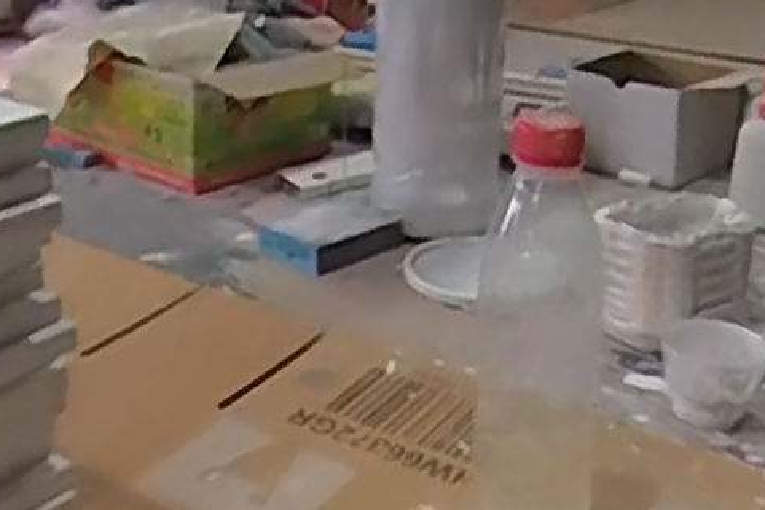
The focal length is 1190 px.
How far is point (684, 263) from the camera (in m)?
0.804
